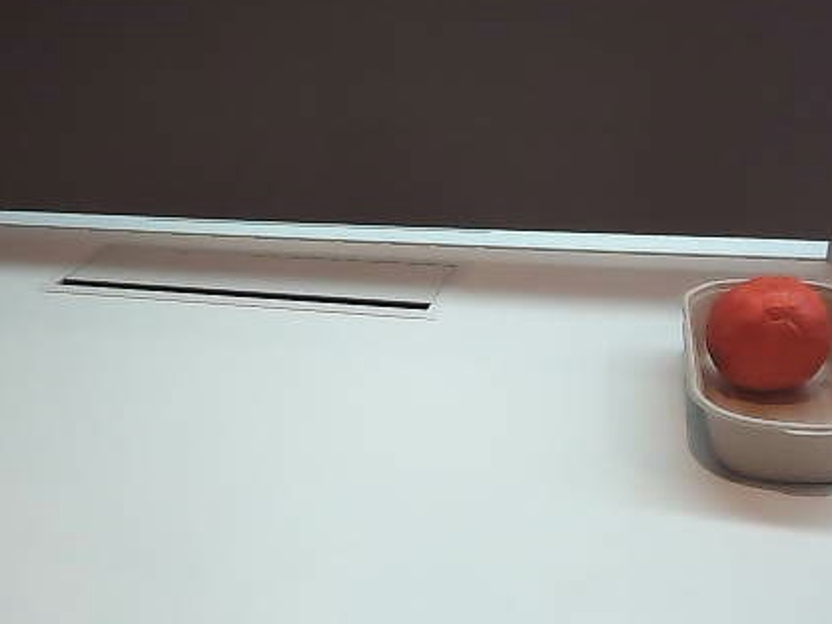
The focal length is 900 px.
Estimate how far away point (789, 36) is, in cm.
66.4
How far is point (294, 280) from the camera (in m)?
0.828
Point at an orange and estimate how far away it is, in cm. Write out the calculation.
Pixel: (771, 321)
Edges: (769, 276), (769, 389)
Apparent size = 389 − 276 = 113 px
Physical size ≈ 7.1 cm
Distance = focal length × physical size / apparent size = 900 × 7.1 / 113 = 56.5 cm
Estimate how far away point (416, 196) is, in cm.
82.9
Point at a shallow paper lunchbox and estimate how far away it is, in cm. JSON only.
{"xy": [815, 431], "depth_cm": 47.3}
